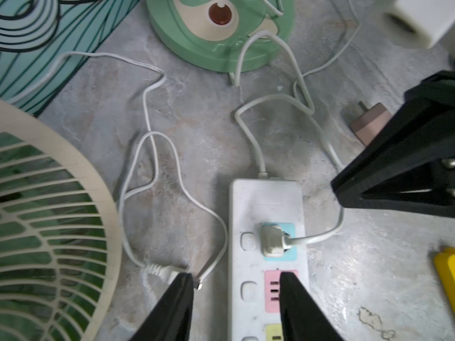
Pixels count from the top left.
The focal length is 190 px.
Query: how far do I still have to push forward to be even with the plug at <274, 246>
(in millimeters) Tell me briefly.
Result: Approx. 72 mm.
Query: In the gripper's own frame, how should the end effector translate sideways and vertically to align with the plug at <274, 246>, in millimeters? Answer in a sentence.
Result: The in-plane displacement from the gripper axis to the plug at <274, 246> amounts to 37 mm right and 54 mm down.
